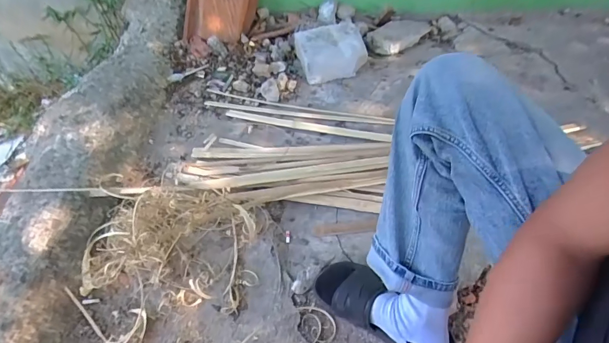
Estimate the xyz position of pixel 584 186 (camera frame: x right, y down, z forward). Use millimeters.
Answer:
(244, 13, 332)

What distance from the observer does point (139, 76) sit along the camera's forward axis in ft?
4.124

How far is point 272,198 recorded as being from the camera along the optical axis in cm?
92.3

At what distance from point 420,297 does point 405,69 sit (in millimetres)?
878

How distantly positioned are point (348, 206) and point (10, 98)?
1845mm

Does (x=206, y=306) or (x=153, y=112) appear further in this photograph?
(x=153, y=112)

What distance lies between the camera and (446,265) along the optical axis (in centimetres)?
58.7

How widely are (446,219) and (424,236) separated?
42mm

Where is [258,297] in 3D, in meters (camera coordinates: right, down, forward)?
(-0.095, 0.262, 0.795)

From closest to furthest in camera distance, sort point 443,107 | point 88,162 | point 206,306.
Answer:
point 443,107, point 206,306, point 88,162

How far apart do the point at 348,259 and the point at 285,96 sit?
63.4 centimetres

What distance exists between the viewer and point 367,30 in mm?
1438

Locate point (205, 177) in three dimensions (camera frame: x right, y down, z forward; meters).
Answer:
(-0.264, 0.016, 1.014)

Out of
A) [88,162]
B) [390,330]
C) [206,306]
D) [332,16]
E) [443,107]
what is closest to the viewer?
[443,107]

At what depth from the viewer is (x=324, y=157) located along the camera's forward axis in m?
1.019

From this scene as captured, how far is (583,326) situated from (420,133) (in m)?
0.261

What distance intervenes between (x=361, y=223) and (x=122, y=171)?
0.660 metres

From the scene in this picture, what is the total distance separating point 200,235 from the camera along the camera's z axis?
88.7cm

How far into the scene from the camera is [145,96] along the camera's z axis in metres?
1.215

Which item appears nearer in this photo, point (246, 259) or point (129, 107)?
point (246, 259)

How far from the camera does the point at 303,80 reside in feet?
4.294

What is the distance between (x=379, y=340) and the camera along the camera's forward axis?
2.365ft

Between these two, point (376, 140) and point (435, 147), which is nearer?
point (435, 147)
